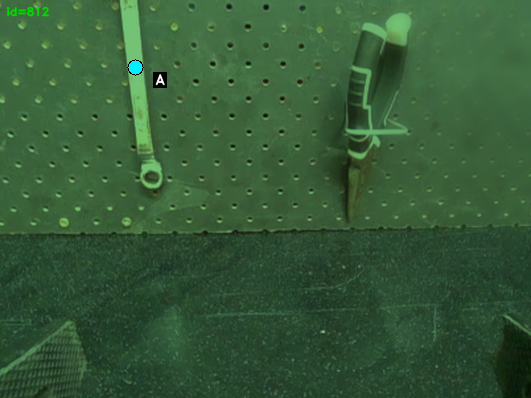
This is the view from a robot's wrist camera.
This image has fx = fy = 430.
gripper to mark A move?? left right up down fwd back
11.8 centimetres left; 1.3 centimetres up; 23.7 centimetres forward

